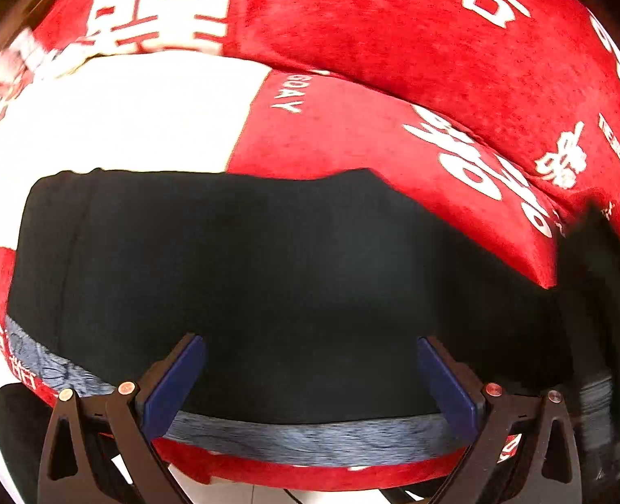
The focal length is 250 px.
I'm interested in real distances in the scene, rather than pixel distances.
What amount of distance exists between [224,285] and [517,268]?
1.084 ft

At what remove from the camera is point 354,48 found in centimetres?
26.5

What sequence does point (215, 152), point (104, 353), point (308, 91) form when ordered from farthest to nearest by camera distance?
point (308, 91) > point (215, 152) > point (104, 353)

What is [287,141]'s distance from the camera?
0.233m

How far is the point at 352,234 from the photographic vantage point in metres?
0.167

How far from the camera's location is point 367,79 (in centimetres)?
31.5

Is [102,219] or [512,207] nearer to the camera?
[102,219]

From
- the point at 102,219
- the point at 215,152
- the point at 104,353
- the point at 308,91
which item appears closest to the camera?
the point at 104,353

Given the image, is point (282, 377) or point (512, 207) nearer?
point (282, 377)

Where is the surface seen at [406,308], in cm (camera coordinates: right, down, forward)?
(6.5, 3.8, 15.8)

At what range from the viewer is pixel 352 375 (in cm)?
13.7

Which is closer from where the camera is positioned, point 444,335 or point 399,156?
point 444,335

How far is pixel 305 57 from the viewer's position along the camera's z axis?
294 millimetres

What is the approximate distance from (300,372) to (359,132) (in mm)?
253

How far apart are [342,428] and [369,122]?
314 mm

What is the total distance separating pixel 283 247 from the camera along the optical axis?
15.7 centimetres

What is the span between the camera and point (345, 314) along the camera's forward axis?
149 millimetres

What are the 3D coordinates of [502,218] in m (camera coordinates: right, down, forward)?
(0.263, -0.049, 0.266)

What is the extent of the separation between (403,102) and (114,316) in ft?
1.441

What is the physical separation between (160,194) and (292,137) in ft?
0.471

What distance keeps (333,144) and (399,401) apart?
0.238m

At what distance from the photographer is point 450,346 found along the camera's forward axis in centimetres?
15.4

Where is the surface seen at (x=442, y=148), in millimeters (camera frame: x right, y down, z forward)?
(186, -147, 295)
